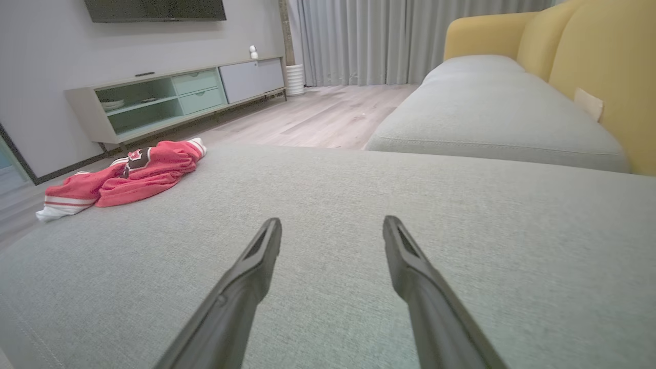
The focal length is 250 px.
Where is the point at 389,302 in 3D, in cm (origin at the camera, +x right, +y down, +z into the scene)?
(4.6, 7.3, 18.9)

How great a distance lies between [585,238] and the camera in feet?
0.701

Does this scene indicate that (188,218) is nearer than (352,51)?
Yes

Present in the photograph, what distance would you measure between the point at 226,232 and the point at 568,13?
1745mm

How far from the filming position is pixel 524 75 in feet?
3.676

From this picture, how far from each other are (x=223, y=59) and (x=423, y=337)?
130.27 inches

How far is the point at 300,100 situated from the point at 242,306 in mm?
3378

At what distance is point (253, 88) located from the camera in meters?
2.638

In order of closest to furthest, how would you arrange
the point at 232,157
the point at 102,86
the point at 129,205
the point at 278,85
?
1. the point at 129,205
2. the point at 232,157
3. the point at 102,86
4. the point at 278,85

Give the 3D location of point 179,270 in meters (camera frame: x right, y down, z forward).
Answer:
(-0.148, 0.066, 0.249)

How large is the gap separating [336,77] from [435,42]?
143.6cm

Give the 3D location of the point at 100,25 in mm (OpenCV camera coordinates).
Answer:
(-1646, -1294, 1718)

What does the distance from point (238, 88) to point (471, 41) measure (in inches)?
87.93

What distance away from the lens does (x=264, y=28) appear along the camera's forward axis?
123.14 inches

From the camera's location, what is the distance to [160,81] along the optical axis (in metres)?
1.935

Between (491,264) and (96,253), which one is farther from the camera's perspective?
(96,253)

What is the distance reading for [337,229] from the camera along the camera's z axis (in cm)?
26.0

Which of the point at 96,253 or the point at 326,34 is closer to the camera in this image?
the point at 96,253

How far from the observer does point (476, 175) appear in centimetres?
33.1

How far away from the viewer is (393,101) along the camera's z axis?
2.586 metres

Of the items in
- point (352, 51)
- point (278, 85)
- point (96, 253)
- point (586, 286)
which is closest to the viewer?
point (586, 286)

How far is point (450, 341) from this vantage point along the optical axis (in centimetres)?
5.8

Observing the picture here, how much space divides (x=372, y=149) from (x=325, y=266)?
51.7 centimetres
